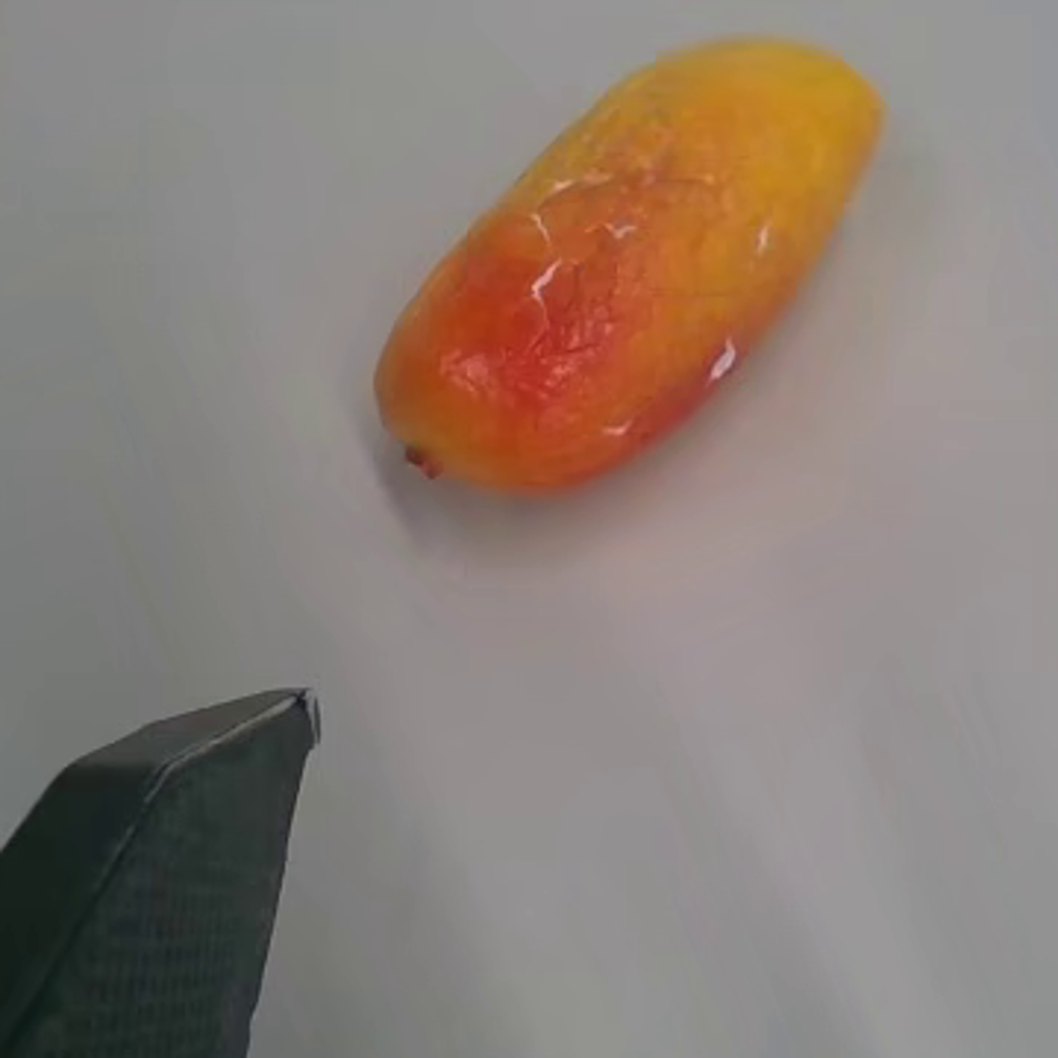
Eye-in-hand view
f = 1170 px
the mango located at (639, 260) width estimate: 53 millimetres
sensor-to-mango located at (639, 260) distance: 203 millimetres
